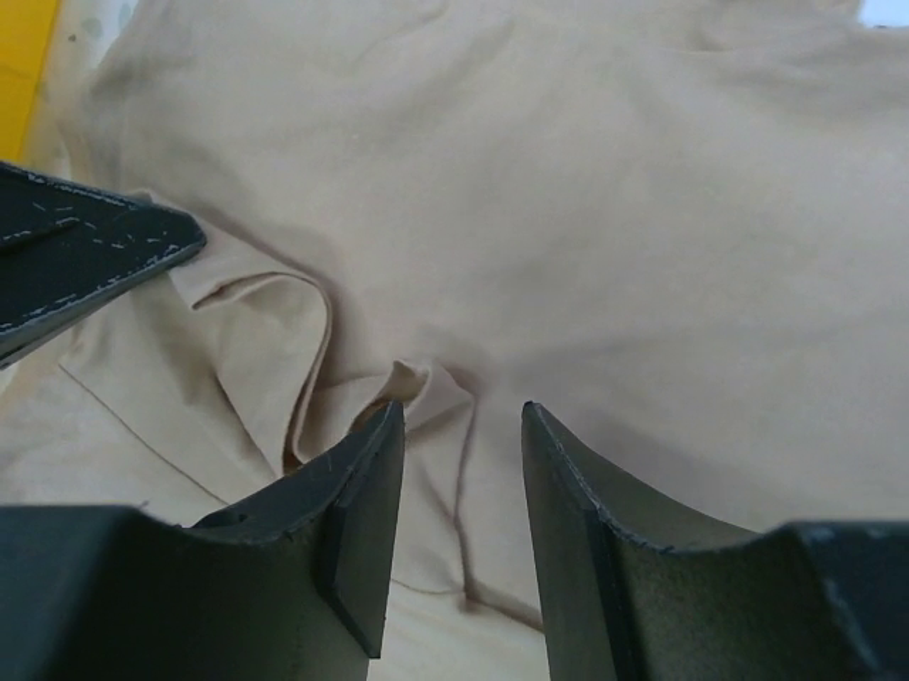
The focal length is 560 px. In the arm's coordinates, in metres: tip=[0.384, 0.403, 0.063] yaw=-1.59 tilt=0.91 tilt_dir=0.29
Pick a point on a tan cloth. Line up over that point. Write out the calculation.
Tan cloth: pixel (619, 213)
Going straight down, the gripper lands at: (510, 398)
Offset right in the image: about 0.037 m
Offset up in the image: about 0.060 m
Image right, in the arm's axes = (cos(yaw), sin(yaw)) = (cos(-1.59), sin(-1.59)) = (-0.019, -1.000)
Image up, in the arm's axes = (-sin(yaw), cos(yaw)) = (1.000, -0.019)
Move = offset right * image right + offset up * image up = 0.037 * (-0.019, -1.000) + 0.060 * (1.000, -0.019) = (0.059, -0.038) m
Goal = tip + move = (0.384, 0.403) + (0.059, -0.038) = (0.443, 0.365) m
Distance to move = sqrt(0.059^2 + (-0.038)^2) = 0.070 m
Already lined up (within 0.02 m)? 0.070 >= 0.02, so no
